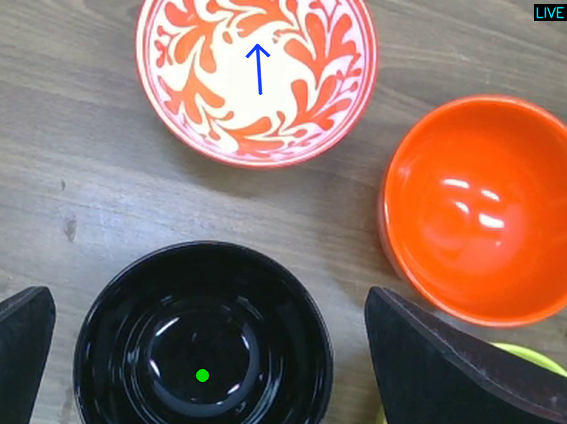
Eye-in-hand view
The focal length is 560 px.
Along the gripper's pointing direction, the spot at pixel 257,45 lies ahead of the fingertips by 19.0 centimeters.
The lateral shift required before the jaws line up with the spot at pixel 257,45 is 2.0 centimeters to the right.
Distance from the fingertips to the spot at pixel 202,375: 14.4 centimeters.
